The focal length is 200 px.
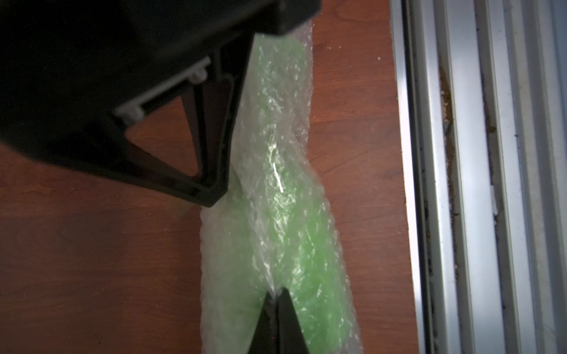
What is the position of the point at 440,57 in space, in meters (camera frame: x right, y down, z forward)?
(0.135, -0.097, 0.167)

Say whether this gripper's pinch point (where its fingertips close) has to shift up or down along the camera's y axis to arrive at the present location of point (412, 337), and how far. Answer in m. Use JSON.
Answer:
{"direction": "down", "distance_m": 0.066}

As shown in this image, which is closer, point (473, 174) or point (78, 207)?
point (473, 174)

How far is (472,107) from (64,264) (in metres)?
0.41

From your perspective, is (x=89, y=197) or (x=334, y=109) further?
(x=89, y=197)

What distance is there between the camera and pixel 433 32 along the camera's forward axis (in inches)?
6.59

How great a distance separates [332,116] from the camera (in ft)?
0.57

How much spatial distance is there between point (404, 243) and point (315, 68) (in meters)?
0.16

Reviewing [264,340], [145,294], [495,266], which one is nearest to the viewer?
[264,340]

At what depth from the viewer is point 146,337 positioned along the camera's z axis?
0.613ft

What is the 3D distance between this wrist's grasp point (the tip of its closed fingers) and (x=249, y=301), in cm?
1.5

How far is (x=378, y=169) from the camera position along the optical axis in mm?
166

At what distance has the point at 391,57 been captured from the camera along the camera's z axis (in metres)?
0.17

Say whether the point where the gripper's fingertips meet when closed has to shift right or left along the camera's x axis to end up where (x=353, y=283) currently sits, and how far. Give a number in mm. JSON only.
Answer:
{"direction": "right", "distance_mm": 61}

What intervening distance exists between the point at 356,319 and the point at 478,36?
240mm

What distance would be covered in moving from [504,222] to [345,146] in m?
0.13

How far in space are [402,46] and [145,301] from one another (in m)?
0.32

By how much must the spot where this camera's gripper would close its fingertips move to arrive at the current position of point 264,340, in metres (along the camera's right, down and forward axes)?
(-0.005, -0.002, -0.032)

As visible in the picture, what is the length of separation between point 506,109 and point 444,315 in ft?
0.53

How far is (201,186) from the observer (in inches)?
4.06

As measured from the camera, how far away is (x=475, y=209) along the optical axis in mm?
156

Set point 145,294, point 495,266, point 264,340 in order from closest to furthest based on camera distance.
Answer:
1. point 264,340
2. point 495,266
3. point 145,294

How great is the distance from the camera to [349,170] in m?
0.17

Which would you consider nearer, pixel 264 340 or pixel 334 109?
pixel 264 340

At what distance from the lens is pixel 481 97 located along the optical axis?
0.16 m

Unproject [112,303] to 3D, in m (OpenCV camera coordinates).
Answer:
(-0.165, 0.113, 0.194)

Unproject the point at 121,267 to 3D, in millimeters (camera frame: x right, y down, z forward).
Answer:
(-156, 80, 195)
